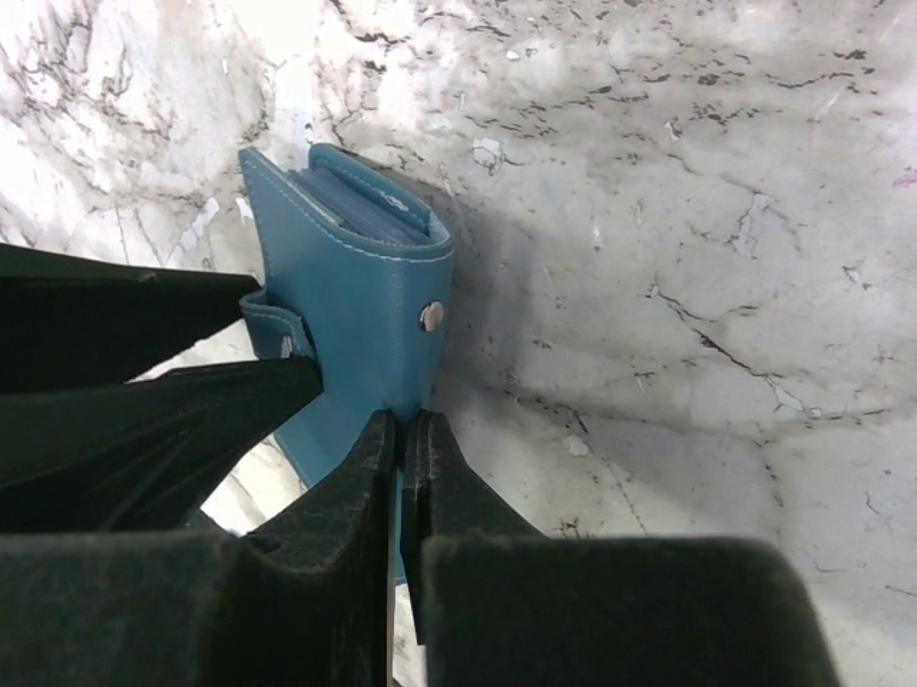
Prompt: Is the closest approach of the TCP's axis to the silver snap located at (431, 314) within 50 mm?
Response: yes

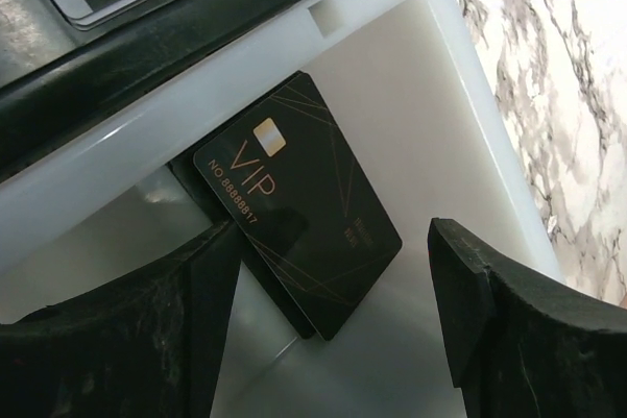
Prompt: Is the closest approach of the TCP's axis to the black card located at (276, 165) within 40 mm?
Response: yes

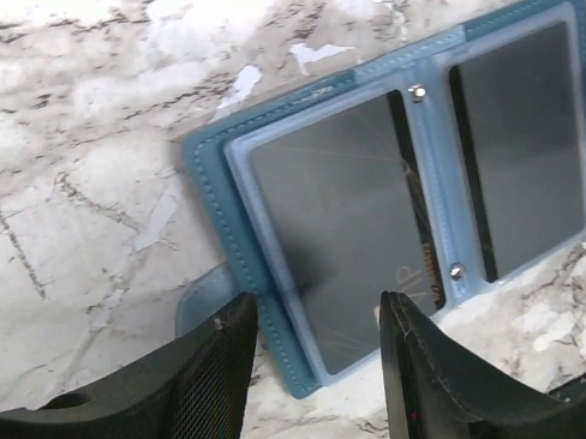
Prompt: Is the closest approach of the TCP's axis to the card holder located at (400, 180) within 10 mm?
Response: no

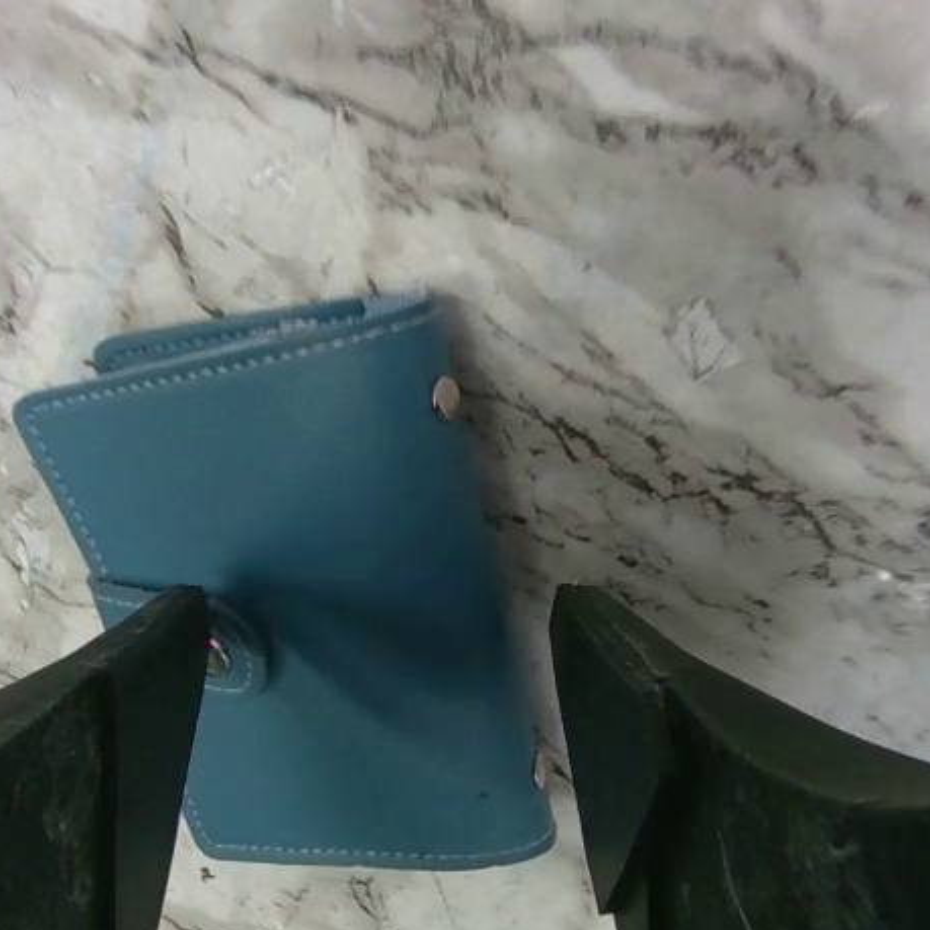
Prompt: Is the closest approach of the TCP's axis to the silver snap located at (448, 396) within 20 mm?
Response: no

